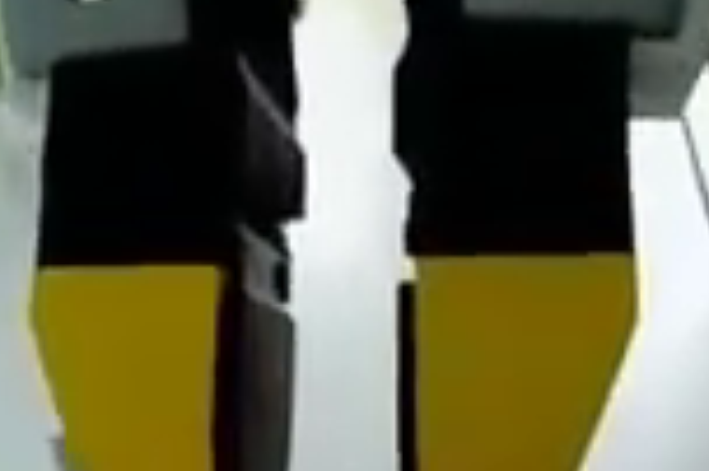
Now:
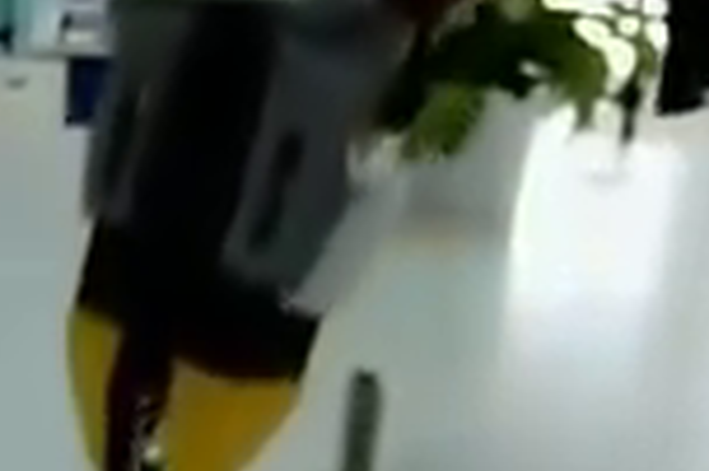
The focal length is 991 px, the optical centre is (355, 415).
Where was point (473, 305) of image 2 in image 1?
hidden
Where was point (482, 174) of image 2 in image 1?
hidden
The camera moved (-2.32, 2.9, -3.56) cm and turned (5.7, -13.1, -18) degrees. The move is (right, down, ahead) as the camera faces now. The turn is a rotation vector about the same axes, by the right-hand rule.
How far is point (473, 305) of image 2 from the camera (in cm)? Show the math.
Same point in image 1: hidden, so can't triangulate
Depth ≈ 66.1 cm
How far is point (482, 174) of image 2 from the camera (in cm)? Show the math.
Same point in image 1: hidden, so can't triangulate
Depth ≈ 89.1 cm
